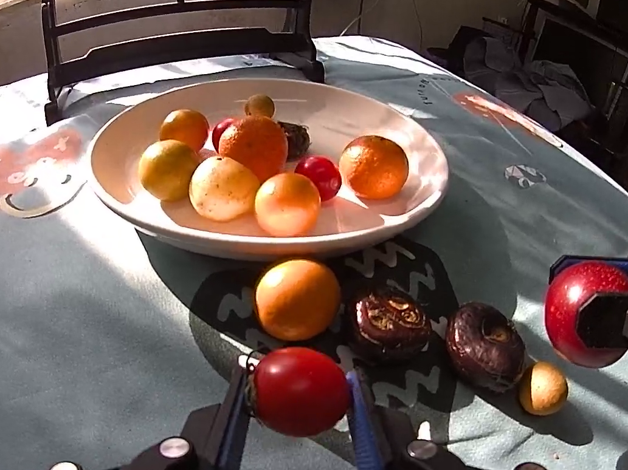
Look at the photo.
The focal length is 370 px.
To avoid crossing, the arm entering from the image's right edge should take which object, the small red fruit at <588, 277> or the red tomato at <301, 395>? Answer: The small red fruit.
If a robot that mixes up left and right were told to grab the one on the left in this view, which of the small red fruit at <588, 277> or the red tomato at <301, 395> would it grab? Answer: The small red fruit.
